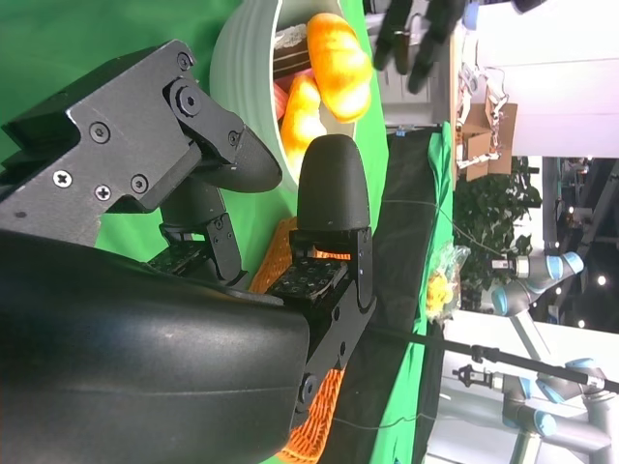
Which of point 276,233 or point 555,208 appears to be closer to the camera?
point 276,233

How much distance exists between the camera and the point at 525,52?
2140mm

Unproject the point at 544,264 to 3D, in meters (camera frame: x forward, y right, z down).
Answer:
(1.210, 0.745, 0.109)

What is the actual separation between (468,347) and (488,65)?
78.36 inches

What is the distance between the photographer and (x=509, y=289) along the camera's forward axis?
156.9 cm

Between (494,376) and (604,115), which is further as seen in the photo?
(604,115)

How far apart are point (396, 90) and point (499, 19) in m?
0.657

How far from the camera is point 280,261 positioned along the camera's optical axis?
1.404ft

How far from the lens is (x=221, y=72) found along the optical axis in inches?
11.58

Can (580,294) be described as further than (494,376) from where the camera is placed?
Yes

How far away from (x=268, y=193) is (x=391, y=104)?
6.714ft

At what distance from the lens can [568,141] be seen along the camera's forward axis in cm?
247.9

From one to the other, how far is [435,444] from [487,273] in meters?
1.000

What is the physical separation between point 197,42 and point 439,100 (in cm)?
209.3

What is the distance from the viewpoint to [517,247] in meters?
4.177

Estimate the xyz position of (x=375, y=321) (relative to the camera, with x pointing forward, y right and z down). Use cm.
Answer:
(100.8, 16.4, 24.3)

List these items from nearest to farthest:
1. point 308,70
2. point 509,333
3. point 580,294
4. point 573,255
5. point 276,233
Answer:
point 308,70 < point 276,233 < point 573,255 < point 509,333 < point 580,294

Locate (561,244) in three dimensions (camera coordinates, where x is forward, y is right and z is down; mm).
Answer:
(5493, 3641, 194)

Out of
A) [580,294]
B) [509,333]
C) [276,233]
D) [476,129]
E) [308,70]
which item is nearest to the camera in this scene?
[308,70]

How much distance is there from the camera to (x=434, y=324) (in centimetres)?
116.7

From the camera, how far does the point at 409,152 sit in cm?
130.2

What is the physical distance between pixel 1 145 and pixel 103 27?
104 mm

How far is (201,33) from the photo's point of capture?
330mm
